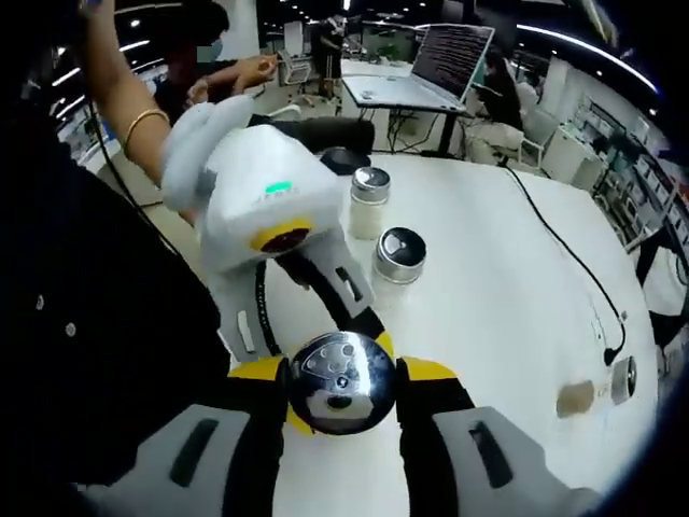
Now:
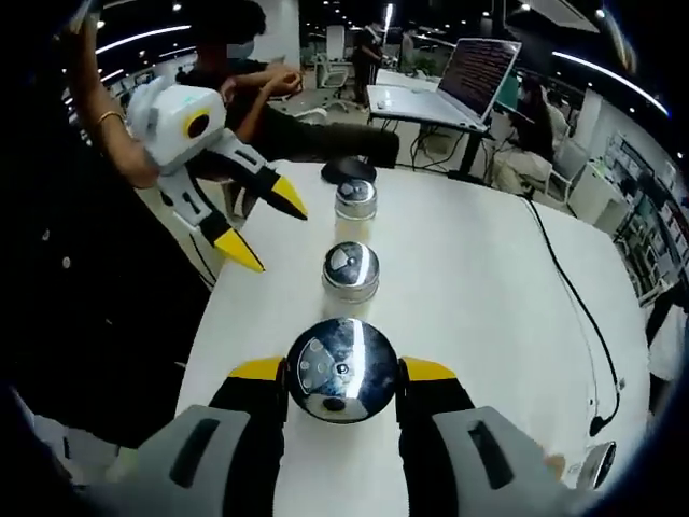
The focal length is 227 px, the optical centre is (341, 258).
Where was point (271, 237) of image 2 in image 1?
hidden
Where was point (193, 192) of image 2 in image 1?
moved
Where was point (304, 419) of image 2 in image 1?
hidden
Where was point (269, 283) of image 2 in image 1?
hidden
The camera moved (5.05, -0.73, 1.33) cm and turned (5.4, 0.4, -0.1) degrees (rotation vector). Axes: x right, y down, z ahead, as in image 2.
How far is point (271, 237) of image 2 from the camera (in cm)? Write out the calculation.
Same point in image 1: hidden, so can't triangulate
Depth by eye: about 33.5 cm
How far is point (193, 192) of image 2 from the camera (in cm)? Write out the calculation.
Same point in image 1: it moved, so can't triangulate
Depth by eye: about 15.4 cm
